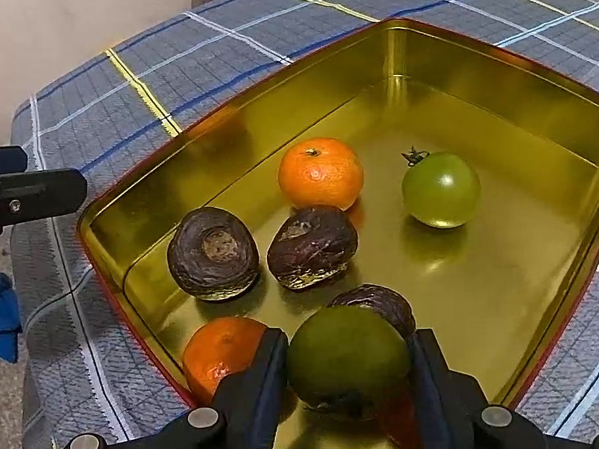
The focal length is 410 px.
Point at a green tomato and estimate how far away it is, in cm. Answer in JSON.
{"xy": [440, 183], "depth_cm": 17.2}
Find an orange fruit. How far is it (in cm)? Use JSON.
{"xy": [320, 171], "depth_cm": 18.1}
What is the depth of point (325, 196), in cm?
18.3
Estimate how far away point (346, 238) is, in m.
0.16
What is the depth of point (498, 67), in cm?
21.9
